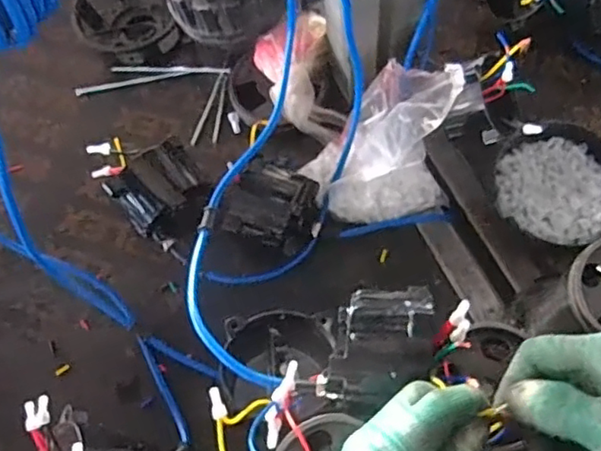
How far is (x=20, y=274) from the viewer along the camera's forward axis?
2.206 ft

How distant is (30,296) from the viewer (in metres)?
0.664

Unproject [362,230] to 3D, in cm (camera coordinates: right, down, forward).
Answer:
(6.9, 0.6, 64.7)

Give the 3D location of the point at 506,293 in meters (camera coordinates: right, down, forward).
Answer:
(0.234, 0.077, 0.657)

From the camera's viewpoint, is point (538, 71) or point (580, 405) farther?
point (538, 71)

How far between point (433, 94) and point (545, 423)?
37.4 centimetres

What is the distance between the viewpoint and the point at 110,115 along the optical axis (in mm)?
751

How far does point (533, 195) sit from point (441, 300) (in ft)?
0.504

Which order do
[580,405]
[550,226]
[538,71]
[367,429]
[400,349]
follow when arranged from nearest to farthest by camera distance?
1. [580,405]
2. [367,429]
3. [400,349]
4. [550,226]
5. [538,71]

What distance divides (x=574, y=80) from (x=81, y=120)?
60.0 centimetres

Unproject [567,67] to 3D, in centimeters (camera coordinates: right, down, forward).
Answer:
(32.8, -19.4, 70.6)

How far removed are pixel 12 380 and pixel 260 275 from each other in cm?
26.9

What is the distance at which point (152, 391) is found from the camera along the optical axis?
2.019ft

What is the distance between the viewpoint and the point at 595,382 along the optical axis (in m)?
0.313

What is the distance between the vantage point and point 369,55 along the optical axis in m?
0.619

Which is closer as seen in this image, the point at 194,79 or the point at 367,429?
the point at 367,429

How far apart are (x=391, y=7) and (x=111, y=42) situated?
1.237 feet

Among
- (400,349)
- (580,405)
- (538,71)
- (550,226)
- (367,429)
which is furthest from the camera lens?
(538,71)

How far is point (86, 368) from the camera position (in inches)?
24.88

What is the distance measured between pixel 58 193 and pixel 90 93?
13.4 centimetres

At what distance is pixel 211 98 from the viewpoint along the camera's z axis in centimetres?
72.1

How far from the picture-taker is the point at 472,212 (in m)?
0.648

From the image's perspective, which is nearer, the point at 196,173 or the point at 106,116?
the point at 196,173
